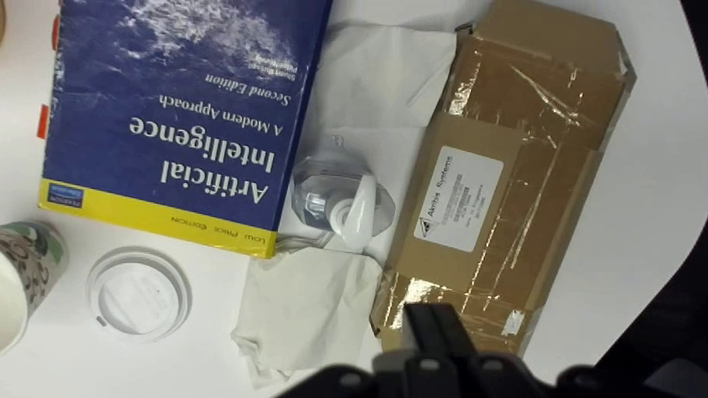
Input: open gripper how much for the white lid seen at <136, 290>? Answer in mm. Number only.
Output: 86
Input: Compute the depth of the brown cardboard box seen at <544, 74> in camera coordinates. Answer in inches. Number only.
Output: 17
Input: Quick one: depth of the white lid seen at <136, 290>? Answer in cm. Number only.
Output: 50
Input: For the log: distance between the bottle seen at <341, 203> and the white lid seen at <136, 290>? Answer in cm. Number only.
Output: 23
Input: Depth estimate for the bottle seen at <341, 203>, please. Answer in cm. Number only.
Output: 37
